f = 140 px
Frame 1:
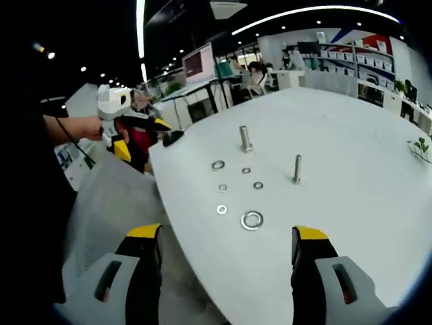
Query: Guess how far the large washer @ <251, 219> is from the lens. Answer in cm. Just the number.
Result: 20.9
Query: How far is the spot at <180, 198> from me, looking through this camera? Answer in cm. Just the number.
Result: 29.2
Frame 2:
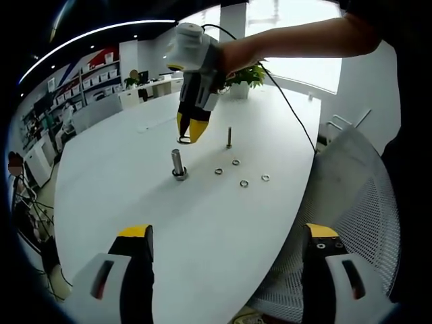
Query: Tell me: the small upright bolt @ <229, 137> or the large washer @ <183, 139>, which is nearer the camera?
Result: large washer
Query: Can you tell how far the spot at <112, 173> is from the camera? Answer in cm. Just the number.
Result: 30.4
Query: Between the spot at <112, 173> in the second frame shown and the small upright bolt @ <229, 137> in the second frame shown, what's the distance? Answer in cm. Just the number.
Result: 34.1
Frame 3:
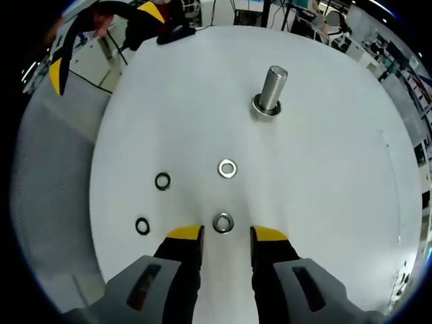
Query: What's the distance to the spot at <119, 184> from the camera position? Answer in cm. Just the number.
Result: 13.4
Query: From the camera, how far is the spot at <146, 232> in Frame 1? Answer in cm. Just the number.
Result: 7.1
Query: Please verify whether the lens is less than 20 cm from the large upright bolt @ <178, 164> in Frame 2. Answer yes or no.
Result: no
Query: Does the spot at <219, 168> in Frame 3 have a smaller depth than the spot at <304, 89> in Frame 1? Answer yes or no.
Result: yes
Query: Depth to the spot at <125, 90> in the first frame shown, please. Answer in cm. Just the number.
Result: 23.6
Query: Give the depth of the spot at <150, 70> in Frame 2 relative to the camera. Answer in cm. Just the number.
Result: 362.9
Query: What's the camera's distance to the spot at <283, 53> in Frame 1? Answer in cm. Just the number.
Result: 278.0
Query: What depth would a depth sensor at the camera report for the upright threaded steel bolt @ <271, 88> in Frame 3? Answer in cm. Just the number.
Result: 11.8
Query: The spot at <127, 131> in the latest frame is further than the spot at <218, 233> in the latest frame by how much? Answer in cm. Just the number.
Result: 3.8
